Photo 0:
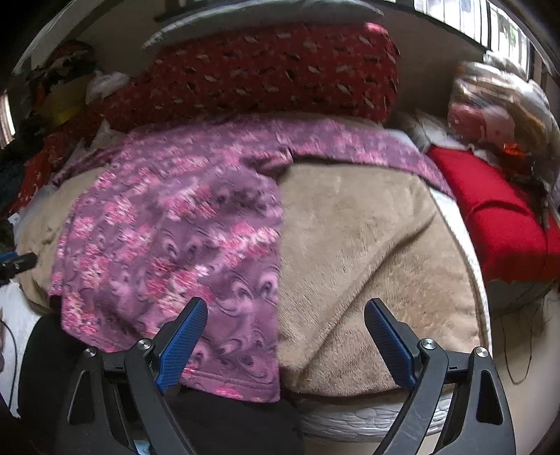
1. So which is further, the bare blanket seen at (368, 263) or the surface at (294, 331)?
bare blanket seen at (368, 263)
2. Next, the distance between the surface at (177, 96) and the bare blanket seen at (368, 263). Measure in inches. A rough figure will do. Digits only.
29
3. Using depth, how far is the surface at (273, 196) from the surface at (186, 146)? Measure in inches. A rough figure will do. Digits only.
9
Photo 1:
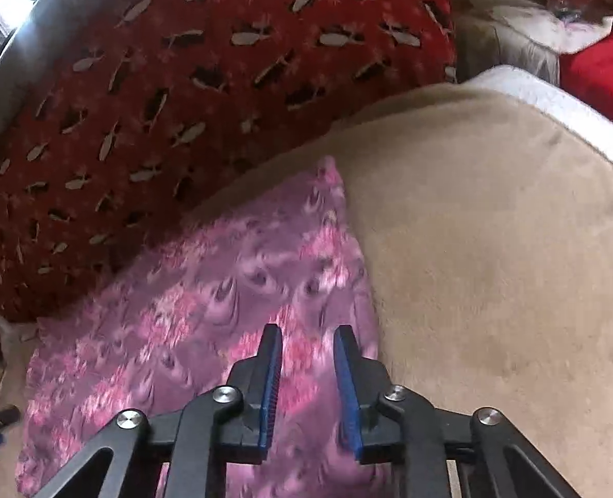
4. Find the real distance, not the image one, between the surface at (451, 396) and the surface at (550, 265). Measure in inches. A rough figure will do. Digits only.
3
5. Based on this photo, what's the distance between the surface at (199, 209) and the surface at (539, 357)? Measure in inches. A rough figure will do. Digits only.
13
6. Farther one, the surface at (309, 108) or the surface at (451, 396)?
surface at (309, 108)
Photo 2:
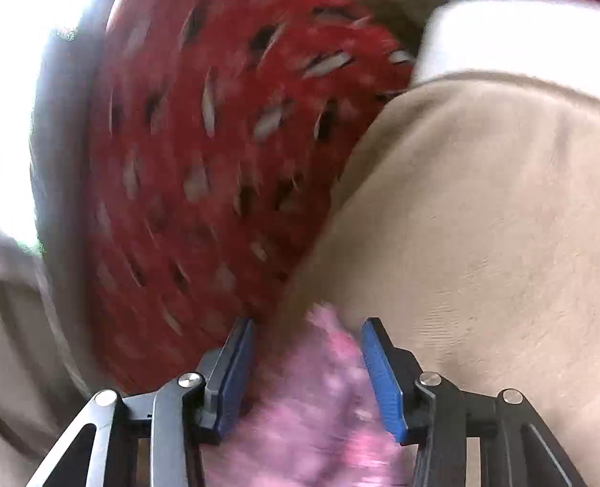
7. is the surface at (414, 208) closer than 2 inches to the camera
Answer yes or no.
No
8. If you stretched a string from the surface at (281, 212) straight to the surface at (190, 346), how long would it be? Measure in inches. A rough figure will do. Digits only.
11
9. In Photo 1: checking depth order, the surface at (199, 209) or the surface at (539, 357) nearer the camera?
surface at (539, 357)
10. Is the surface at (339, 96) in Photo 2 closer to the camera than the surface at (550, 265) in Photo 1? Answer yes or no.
No
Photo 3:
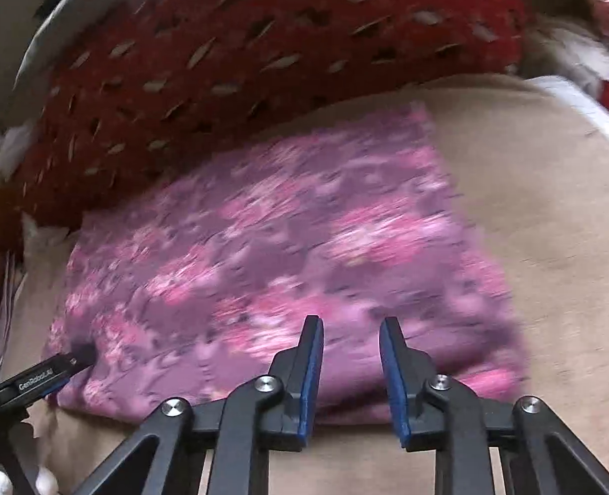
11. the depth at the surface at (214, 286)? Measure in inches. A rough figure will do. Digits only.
8
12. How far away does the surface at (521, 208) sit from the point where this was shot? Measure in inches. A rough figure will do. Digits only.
7
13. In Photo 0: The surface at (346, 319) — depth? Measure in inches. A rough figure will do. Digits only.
7
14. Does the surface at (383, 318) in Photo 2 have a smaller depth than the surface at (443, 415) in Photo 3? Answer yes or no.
No
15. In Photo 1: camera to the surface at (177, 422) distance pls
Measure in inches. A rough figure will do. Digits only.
3
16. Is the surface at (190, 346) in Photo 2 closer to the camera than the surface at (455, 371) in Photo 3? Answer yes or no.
No
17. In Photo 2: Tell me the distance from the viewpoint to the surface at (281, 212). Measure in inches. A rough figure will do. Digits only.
13
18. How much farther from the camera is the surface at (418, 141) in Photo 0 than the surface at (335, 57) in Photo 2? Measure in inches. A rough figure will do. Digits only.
12
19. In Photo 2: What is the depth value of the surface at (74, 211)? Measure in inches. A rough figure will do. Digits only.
11
